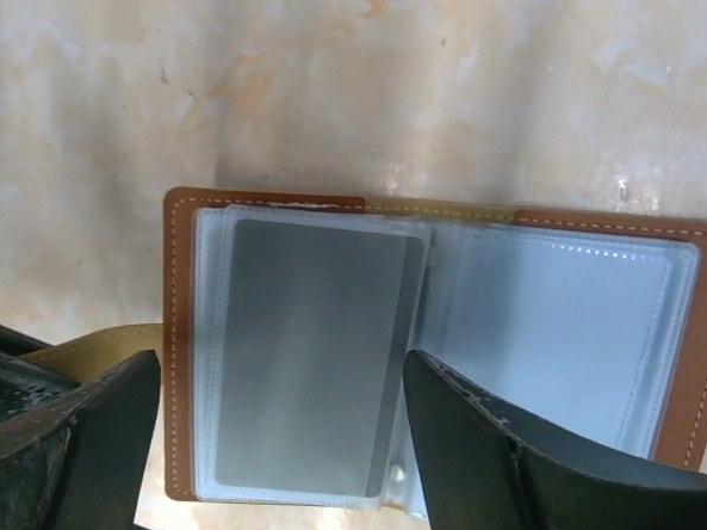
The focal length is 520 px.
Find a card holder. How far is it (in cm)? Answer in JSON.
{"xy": [321, 283], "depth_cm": 15.0}
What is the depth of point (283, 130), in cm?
16.0
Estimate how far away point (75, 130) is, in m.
0.181
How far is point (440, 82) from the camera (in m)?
0.144
